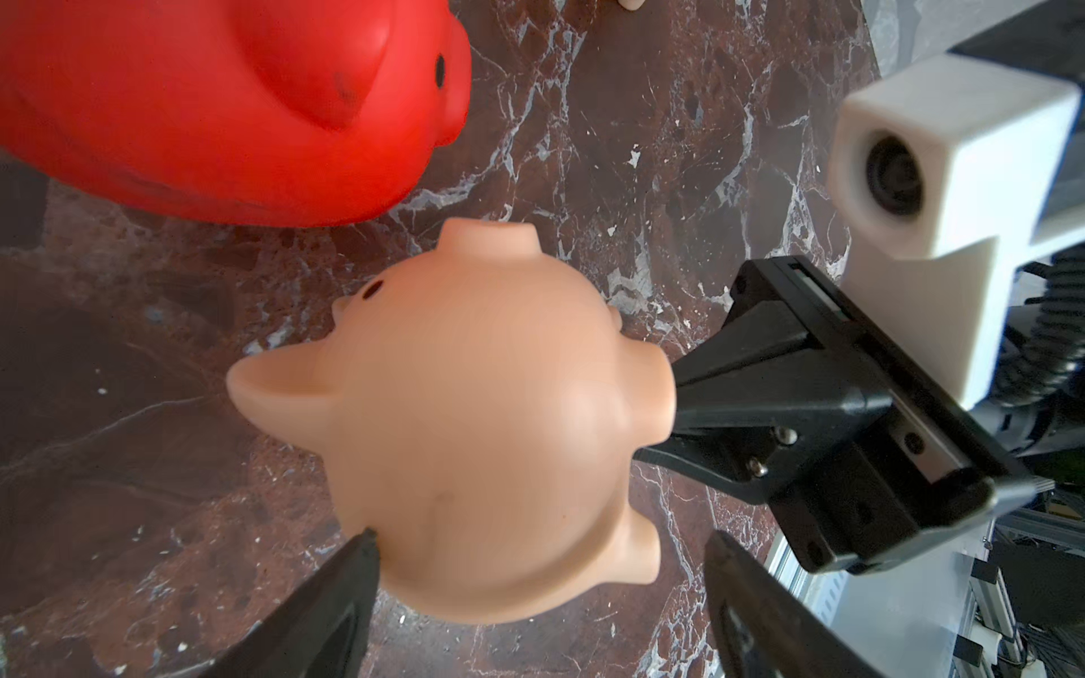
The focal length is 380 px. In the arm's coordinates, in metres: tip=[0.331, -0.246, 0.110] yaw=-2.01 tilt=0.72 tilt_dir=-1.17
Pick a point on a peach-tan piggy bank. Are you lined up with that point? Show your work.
Peach-tan piggy bank: at (476, 401)
Spot straight below the gripper: (540, 552)
Offset right in the picture ≈ -0.019 m
Offset up in the picture ≈ 0.038 m
Picture right, in the arm's axes = (cos(yaw), sin(yaw)) = (cos(-2.01), sin(-2.01)) = (-0.425, -0.905)
Picture up, in the arm's axes = (-sin(yaw), cos(yaw)) = (0.905, -0.425)
Move = offset right × picture right + offset up × picture up = -0.019 × (-0.425, -0.905) + 0.038 × (0.905, -0.425) = (0.042, 0.001) m
Target = tip + move = (0.331, -0.246) + (0.042, 0.001) = (0.373, -0.245) m
Distance to move = √(0.042² + 0.001²) = 0.042 m
Lined up (within 0.02 m)? 0.042 ≥ 0.02, so no
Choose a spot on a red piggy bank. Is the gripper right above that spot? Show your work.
Red piggy bank: at (235, 111)
Spot straight below the gripper: (540, 552)
Offset right in the picture ≈ -0.064 m
Offset up in the picture ≈ 0.092 m
Picture right, in the arm's axes = (cos(yaw), sin(yaw)) = (cos(-2.01), sin(-2.01)) = (-0.425, -0.905)
Picture up, in the arm's axes = (-sin(yaw), cos(yaw)) = (0.905, -0.425)
Move = offset right × picture right + offset up × picture up = -0.064 × (-0.425, -0.905) + 0.092 × (0.905, -0.425) = (0.110, 0.019) m
Target = tip + move = (0.331, -0.246) + (0.110, 0.019) = (0.441, -0.227) m
Distance to move = √(0.110² + 0.019²) = 0.112 m
Lined up (within 0.02 m)? 0.112 ≥ 0.02, so no
